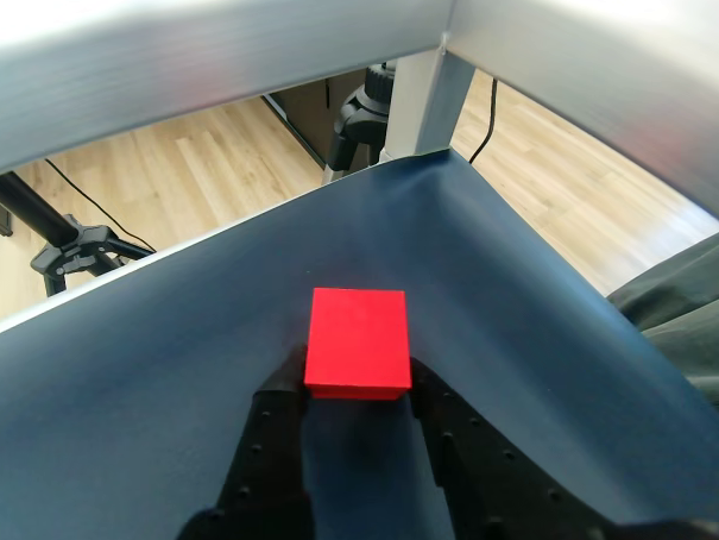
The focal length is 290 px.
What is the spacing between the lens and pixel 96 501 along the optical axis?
9.9cm

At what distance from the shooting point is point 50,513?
9.6cm

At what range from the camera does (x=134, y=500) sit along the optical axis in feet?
0.329

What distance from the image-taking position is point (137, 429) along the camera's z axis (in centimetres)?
11.1

